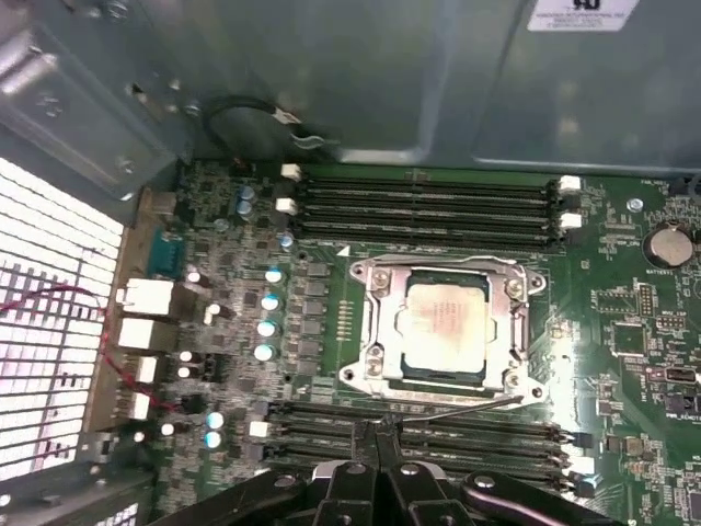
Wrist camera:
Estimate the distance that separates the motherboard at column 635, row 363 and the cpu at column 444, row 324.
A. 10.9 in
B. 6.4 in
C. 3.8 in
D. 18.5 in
C. 3.8 in
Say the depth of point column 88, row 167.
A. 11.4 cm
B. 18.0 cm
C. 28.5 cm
B. 18.0 cm
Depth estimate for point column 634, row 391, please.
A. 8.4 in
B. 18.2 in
A. 8.4 in
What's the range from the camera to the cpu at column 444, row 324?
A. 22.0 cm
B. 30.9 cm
A. 22.0 cm
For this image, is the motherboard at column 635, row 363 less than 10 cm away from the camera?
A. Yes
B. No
B. No
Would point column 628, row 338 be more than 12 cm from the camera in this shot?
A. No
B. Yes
B. Yes
